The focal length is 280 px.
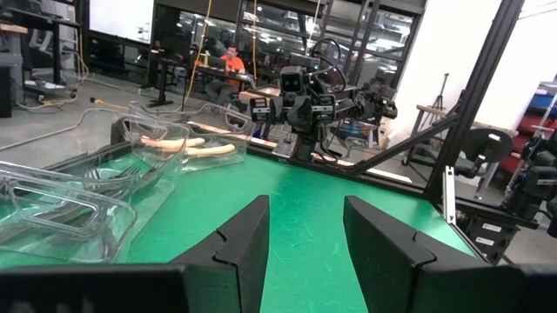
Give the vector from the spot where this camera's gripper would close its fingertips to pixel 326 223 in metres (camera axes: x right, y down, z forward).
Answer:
(0.071, 0.095, 0.396)

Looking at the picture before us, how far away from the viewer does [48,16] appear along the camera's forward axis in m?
3.107

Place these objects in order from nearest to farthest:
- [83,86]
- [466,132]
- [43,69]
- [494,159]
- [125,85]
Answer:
[466,132] → [494,159] → [43,69] → [83,86] → [125,85]

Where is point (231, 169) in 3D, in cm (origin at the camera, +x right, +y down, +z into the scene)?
(-11.4, 2.2, 64.1)

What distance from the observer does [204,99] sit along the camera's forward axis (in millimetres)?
4595

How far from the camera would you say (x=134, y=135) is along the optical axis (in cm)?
61.2

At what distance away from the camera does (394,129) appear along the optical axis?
15.231 ft

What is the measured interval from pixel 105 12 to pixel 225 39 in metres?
1.930

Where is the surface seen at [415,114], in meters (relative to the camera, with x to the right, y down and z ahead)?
(2.157, -0.722, 4.513)

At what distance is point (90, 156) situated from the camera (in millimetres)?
497

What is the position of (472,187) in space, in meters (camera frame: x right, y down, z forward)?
(2.474, 0.365, 3.625)

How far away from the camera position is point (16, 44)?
2.767 metres

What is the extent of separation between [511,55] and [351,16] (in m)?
2.236

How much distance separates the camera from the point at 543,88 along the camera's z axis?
3.731m

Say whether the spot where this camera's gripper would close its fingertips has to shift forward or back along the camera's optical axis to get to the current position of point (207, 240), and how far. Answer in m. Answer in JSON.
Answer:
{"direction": "back", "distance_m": 0.040}

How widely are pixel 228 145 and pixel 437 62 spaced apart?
4.656m

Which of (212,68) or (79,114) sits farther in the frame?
(212,68)

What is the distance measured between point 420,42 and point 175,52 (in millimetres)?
3674

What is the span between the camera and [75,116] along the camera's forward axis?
3.052 meters

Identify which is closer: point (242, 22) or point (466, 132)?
point (466, 132)

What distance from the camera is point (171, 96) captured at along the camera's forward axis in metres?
4.632

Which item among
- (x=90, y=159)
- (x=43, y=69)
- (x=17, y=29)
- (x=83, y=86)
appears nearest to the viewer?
(x=90, y=159)

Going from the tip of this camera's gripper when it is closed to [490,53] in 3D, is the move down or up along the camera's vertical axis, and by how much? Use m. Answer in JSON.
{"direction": "up", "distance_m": 0.259}

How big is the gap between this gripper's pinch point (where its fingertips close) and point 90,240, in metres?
0.326

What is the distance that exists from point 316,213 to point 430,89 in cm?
464.1

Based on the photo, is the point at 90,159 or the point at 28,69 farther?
the point at 28,69

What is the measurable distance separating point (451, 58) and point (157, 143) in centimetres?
485.4
